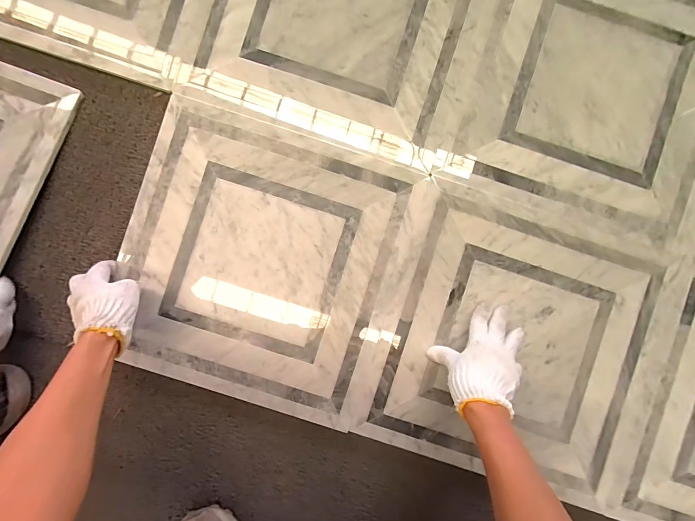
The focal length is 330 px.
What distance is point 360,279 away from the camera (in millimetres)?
484

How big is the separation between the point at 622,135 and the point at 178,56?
67.3 centimetres

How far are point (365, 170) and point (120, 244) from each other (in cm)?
37.9

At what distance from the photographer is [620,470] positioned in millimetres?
478

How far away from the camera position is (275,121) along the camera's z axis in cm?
48.4

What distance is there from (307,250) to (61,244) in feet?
1.218

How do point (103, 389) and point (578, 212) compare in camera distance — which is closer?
point (103, 389)

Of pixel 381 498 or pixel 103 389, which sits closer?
pixel 103 389

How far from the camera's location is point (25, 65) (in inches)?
19.34

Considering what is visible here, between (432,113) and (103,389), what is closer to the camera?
(103,389)

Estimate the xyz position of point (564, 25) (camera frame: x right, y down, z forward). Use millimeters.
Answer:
(327, -354, 492)

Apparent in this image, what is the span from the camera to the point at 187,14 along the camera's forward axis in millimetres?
485

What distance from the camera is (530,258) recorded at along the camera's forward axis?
49.1 cm

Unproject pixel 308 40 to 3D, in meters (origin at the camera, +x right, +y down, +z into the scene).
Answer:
(-0.059, -0.330, 0.489)

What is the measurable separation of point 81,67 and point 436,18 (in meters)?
0.538

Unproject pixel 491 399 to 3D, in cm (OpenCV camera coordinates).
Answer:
(16.4, 15.8, 37.2)

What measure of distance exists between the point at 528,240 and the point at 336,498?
18.92 inches

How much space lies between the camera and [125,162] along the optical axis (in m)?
0.490

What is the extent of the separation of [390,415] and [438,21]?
592 millimetres

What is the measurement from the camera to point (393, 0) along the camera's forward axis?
0.488 meters

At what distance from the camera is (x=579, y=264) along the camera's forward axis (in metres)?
0.492
